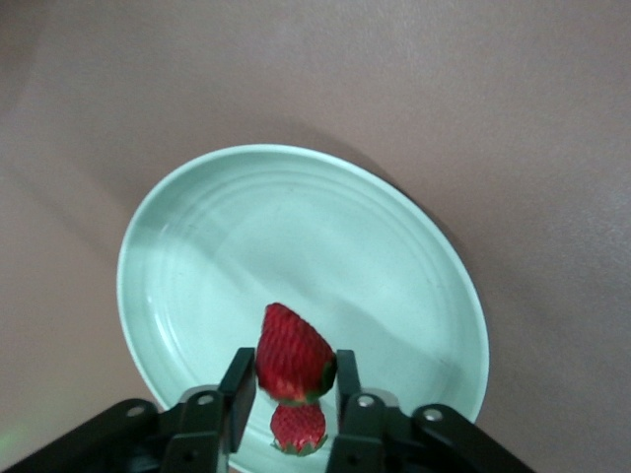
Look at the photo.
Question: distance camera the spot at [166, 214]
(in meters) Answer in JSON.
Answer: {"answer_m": 0.200}

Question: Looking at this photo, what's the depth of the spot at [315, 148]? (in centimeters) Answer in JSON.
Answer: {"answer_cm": 18.4}

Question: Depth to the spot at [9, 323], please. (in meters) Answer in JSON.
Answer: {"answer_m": 0.301}

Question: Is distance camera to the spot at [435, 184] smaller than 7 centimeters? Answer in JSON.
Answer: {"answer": false}

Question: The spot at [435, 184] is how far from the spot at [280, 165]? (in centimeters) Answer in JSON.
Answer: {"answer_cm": 7.1}

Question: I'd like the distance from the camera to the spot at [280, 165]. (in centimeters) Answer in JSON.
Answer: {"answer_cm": 17.8}

